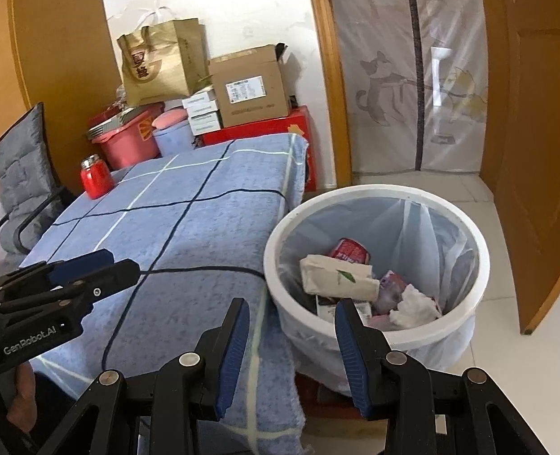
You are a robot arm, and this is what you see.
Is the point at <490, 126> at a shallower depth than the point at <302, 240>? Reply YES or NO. NO
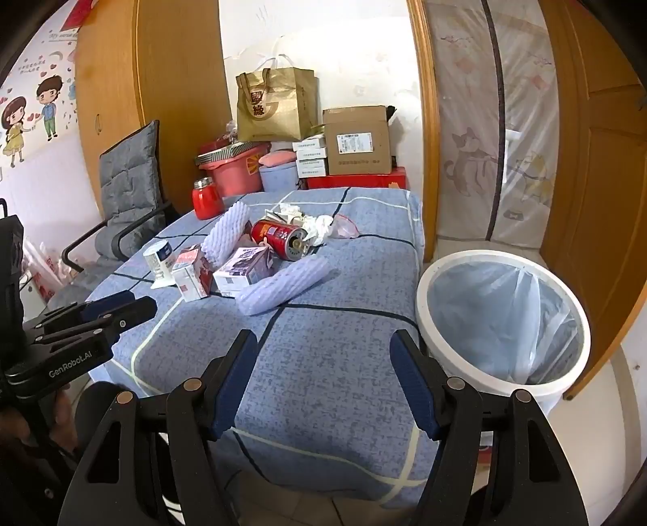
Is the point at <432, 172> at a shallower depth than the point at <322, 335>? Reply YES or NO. NO
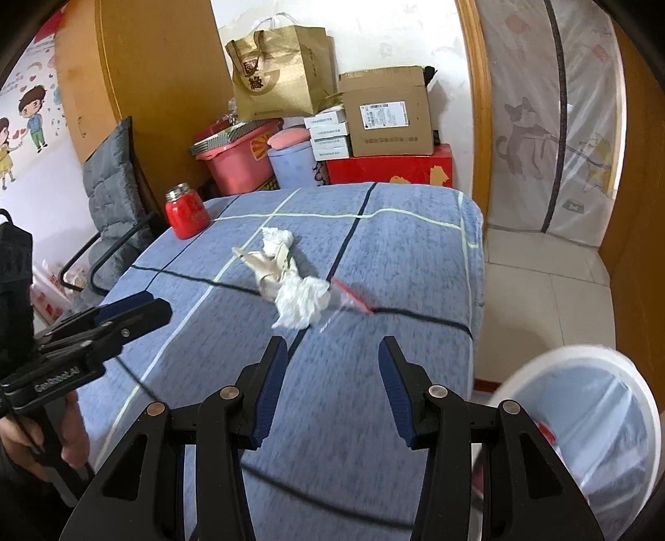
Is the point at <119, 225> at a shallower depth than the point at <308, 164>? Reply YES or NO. YES
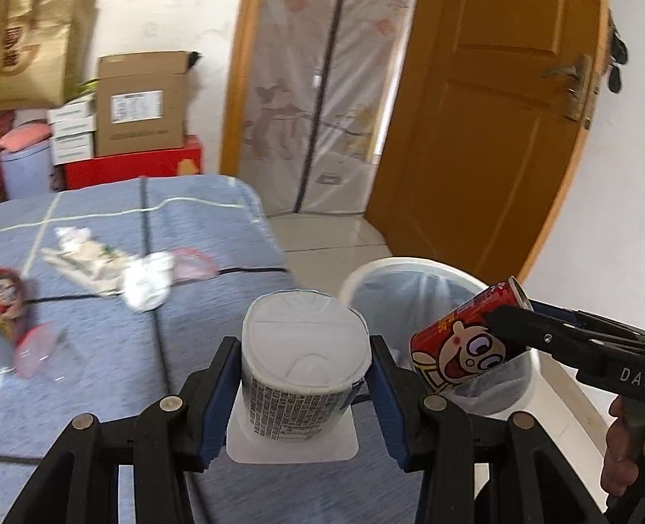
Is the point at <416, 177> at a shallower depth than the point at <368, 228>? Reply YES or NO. YES
